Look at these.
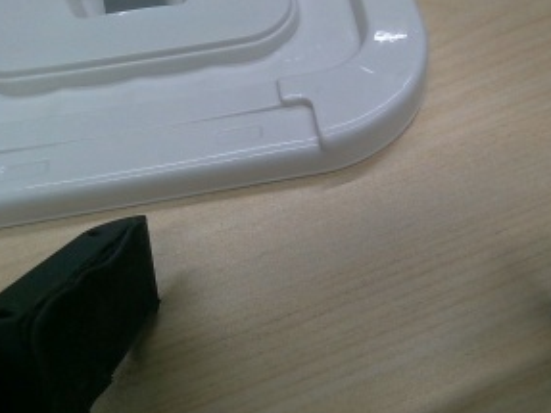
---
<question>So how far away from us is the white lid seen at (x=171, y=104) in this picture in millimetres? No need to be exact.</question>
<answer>119 millimetres</answer>
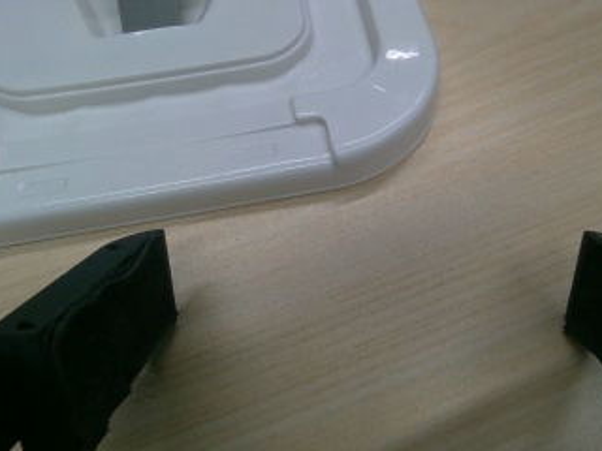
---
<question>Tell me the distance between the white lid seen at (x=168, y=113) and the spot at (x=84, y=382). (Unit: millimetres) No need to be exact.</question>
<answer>82 millimetres</answer>
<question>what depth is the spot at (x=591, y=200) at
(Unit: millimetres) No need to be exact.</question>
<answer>107 millimetres</answer>
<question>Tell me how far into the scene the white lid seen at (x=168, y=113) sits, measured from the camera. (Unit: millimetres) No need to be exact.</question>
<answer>123 millimetres</answer>
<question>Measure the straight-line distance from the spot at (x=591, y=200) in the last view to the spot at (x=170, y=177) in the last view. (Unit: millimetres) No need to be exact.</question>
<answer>114 millimetres</answer>
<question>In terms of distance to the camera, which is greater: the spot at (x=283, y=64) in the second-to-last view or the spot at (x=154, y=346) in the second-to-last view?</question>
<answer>the spot at (x=283, y=64) in the second-to-last view</answer>
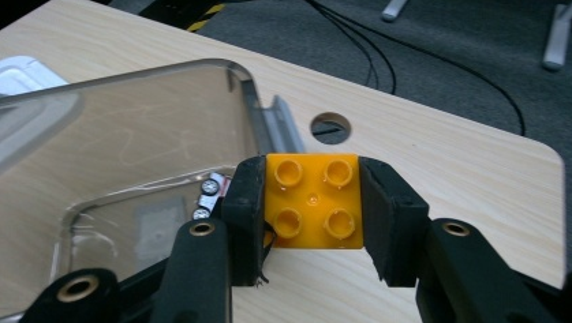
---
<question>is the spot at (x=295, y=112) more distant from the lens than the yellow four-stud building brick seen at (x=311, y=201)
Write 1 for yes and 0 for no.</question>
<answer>1</answer>
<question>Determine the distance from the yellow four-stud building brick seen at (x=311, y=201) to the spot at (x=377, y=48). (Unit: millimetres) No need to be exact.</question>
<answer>1461 millimetres</answer>
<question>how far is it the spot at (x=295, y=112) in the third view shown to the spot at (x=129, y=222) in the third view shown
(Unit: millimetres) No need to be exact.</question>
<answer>222 millimetres</answer>
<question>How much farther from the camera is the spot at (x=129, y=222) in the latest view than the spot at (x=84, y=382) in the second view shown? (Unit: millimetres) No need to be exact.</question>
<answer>232 millimetres</answer>
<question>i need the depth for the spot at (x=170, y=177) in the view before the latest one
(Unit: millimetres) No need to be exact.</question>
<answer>108 millimetres</answer>
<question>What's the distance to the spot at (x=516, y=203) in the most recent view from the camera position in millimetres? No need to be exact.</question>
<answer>301 millimetres</answer>
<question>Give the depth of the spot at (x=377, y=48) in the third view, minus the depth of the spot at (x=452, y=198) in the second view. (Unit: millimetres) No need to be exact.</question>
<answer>1276 millimetres</answer>
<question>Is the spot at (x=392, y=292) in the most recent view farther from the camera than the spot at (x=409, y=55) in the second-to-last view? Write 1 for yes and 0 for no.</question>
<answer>1</answer>
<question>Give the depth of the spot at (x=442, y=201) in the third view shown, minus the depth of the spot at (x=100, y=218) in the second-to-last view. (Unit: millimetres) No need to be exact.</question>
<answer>193 millimetres</answer>
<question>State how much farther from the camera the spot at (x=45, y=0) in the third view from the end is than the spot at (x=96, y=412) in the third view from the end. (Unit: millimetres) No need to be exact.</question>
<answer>43 millimetres</answer>
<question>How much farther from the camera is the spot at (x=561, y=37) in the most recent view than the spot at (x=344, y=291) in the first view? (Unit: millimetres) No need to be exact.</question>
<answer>1262 millimetres</answer>
